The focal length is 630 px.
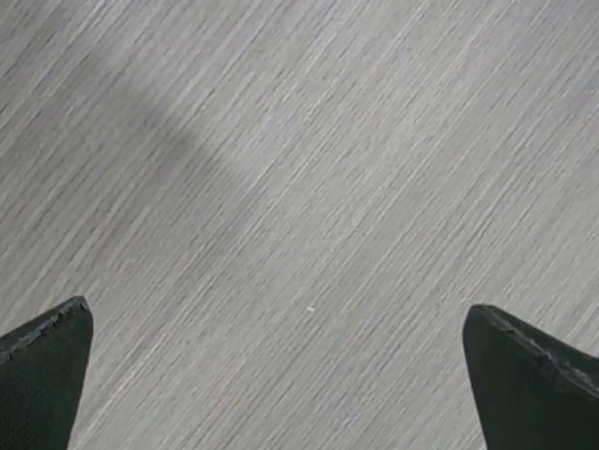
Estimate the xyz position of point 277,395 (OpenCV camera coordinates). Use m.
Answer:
(-0.011, 0.083, 0.303)

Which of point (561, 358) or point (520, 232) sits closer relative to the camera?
point (561, 358)

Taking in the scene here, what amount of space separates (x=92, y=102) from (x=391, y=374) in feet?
0.645

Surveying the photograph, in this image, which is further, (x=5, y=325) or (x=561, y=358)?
(x=5, y=325)

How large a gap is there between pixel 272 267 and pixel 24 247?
10.6 centimetres

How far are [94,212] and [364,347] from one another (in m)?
0.147

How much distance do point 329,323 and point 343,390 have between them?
0.038 metres

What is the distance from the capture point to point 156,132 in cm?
25.8

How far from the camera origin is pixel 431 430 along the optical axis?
1.118 ft

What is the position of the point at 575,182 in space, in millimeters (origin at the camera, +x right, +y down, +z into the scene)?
(150, -23, 338)

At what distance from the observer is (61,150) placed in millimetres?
247

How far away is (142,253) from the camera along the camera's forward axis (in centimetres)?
26.6

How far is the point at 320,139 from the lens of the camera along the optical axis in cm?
28.3

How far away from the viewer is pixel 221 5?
256 millimetres

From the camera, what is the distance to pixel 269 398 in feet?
0.991

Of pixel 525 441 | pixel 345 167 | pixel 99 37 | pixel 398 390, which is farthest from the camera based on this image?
pixel 398 390

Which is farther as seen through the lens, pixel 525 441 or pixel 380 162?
pixel 380 162

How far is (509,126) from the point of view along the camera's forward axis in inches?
12.43

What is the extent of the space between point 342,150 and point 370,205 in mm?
31

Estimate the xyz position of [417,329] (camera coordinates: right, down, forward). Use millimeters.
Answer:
(61, 54, 323)

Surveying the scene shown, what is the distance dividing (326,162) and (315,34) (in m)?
0.057

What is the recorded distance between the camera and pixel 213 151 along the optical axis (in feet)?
0.878

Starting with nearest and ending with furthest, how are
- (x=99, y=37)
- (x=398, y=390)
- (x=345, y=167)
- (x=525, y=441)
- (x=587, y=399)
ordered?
(x=587, y=399) < (x=525, y=441) < (x=99, y=37) < (x=345, y=167) < (x=398, y=390)
